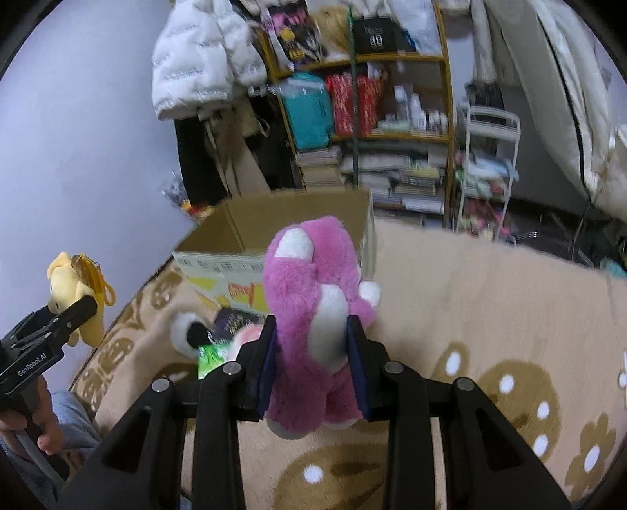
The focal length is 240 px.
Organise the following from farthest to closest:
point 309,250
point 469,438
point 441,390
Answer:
1. point 309,250
2. point 441,390
3. point 469,438

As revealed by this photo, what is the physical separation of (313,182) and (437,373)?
0.99 meters

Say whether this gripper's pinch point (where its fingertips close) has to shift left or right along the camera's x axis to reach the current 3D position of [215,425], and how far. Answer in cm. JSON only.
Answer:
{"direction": "left", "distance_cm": 2.6}

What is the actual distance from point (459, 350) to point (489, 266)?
0.16m

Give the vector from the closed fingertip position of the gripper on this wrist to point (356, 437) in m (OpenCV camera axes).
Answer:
(0.043, 0.141, 0.063)

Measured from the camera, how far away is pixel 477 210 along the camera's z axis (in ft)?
2.86

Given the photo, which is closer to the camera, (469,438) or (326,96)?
(469,438)

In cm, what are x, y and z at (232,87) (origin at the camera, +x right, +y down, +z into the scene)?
(-28.0, -60.4, 65.3)

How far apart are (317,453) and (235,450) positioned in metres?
0.20

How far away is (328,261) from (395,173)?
965mm

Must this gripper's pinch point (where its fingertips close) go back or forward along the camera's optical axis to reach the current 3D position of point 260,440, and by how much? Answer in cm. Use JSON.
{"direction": "forward", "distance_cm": 7.5}

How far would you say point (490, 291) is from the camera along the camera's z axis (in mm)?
272

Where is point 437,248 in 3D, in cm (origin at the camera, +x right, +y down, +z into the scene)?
(20.4, -1.8, 35.6)

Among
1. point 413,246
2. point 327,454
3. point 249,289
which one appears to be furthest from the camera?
point 413,246

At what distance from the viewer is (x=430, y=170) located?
34.33 inches

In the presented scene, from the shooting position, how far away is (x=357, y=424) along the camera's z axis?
0.20 m

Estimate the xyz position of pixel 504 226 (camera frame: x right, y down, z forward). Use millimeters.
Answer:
(904, -157, 863)

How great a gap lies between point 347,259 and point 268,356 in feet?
0.19

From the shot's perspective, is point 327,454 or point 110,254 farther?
point 110,254

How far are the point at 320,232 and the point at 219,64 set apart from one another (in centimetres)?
84.3

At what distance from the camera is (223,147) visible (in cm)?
93.2

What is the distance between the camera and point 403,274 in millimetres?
331

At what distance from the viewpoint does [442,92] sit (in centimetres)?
74.9

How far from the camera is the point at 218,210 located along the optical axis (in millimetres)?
365

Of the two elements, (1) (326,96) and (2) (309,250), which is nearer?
(2) (309,250)

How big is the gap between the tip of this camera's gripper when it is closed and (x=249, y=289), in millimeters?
167

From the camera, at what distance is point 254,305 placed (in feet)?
0.99
